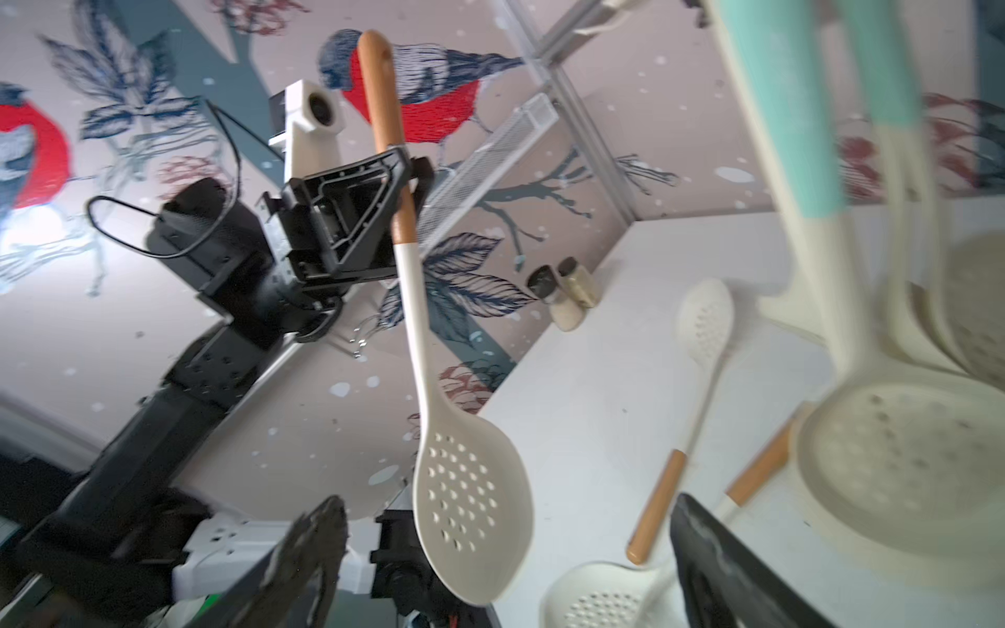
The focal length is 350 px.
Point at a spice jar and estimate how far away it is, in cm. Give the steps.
Position in the image: (542, 282)
Opposite edges: (533, 271), (576, 326)
Size in the image = √((576 − 533)² + (326 − 271)²) = 70 px
True size ≈ 14.1 cm
Depth = focal length × true size / size in the image = 350 × 14.1 / 70 = 70.5 cm
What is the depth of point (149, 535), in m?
0.347
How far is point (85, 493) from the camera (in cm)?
29.8
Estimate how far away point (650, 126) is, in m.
0.710
